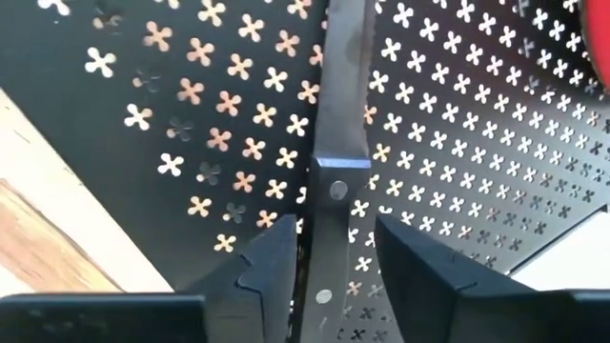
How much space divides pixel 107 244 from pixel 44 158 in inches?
2.73

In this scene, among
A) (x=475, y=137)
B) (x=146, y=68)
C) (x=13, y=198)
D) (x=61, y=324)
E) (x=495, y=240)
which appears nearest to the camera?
(x=61, y=324)

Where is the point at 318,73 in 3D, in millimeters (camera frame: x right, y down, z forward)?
(2, -29, 91)

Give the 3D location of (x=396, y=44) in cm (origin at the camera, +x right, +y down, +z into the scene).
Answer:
(2.7, -4.0, 9.6)

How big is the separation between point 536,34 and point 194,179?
13.2 centimetres

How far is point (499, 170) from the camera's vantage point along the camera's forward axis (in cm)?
12.5

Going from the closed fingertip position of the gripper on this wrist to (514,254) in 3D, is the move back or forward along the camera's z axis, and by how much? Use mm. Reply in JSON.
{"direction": "forward", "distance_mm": 37}

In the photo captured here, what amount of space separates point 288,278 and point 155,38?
7.3cm

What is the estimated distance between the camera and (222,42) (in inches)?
3.22

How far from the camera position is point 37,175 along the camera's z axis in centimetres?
19.4

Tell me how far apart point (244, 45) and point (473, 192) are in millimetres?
103

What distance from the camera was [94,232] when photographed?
0.213m

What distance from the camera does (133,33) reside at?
0.077m

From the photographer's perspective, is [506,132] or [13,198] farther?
[13,198]

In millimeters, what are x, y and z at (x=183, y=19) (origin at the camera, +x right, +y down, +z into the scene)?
(-33, -39, 79)

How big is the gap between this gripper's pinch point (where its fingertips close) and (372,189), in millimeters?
17

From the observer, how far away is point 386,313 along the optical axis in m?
0.133

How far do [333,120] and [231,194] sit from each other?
0.039 m

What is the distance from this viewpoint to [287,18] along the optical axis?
85 millimetres

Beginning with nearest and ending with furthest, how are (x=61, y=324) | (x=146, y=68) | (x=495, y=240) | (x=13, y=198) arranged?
(x=61, y=324)
(x=146, y=68)
(x=495, y=240)
(x=13, y=198)

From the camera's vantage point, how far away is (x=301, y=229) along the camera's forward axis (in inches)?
4.02

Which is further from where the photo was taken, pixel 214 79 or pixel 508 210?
pixel 508 210

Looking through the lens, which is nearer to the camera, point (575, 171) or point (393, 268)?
point (393, 268)

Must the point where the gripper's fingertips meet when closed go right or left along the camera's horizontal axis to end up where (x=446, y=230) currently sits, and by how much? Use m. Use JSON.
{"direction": "right", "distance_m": 0.045}

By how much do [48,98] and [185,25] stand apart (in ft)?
0.125

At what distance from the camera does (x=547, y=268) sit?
0.388 m

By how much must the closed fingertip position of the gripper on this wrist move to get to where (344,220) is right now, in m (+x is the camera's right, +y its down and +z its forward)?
(0.000, -0.002, -0.010)
